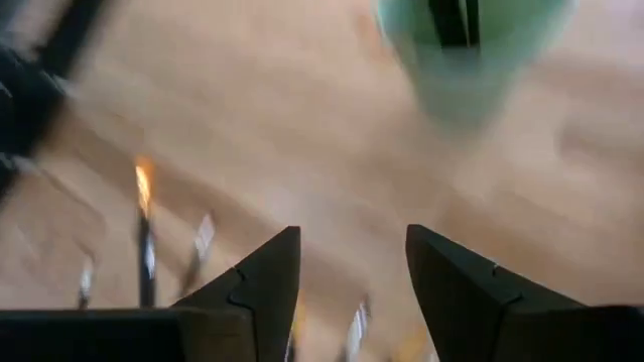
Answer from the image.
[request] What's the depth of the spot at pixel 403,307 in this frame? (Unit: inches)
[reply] 8.8
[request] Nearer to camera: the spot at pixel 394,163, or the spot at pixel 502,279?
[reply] spot at pixel 502,279
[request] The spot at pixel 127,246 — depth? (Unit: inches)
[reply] 13.0
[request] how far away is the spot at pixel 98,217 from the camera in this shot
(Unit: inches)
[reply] 14.0
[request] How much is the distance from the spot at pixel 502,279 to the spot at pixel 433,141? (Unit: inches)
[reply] 7.3
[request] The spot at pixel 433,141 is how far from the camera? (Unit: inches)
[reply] 9.4
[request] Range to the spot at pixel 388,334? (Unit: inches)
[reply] 8.8
